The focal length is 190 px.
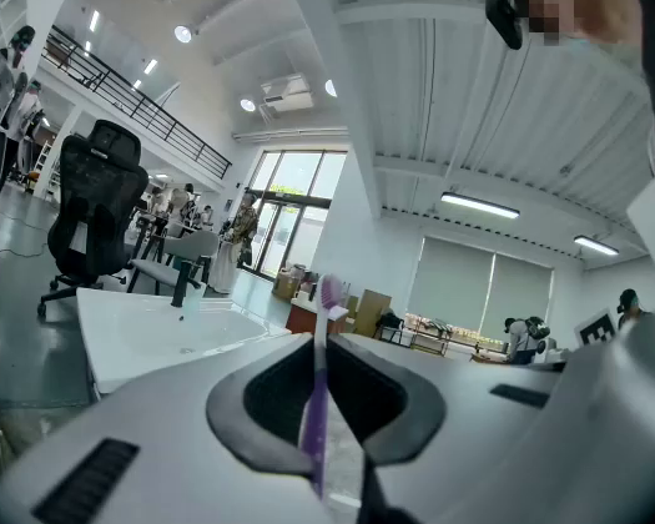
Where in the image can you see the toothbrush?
(321,386)

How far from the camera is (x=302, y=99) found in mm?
3899

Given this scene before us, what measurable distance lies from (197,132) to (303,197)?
3.975 m

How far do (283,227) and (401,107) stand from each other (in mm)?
4229

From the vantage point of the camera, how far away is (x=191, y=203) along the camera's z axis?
3.183 meters

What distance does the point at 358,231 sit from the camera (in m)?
4.225

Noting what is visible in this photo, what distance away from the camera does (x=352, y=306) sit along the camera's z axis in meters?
4.027

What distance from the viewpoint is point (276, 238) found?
519.1 centimetres

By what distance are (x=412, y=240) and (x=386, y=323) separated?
6.061 feet

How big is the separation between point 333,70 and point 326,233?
346.3 centimetres

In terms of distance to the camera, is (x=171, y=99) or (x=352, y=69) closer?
(x=352, y=69)

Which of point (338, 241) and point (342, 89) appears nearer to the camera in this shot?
point (342, 89)

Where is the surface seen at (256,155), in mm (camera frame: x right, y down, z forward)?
(-2336, -3489, 5362)

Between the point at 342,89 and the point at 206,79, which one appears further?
the point at 206,79

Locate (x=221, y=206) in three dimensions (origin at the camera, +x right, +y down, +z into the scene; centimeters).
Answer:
(-337.4, -172.2, 531.4)

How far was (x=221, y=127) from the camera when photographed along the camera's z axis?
15.689 feet

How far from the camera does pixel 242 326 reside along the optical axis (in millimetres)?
770

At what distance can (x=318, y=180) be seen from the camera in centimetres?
498.3
